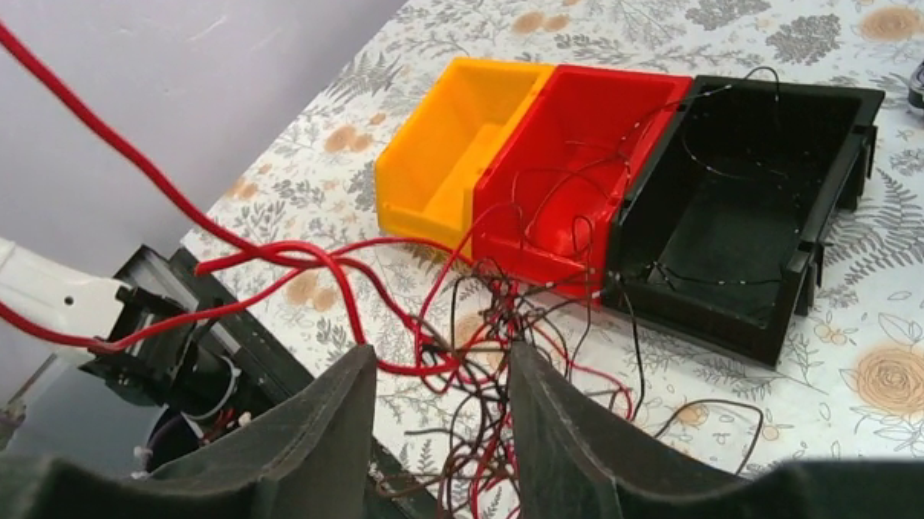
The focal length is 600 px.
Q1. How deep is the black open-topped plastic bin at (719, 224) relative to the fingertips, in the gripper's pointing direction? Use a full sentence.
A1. Along where the gripper points, the separation between its tips and the black open-topped plastic bin at (719, 224) is 24.1 cm.

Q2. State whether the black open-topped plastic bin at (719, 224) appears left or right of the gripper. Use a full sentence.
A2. Compared with the jaws, the black open-topped plastic bin at (719, 224) is off to the right.

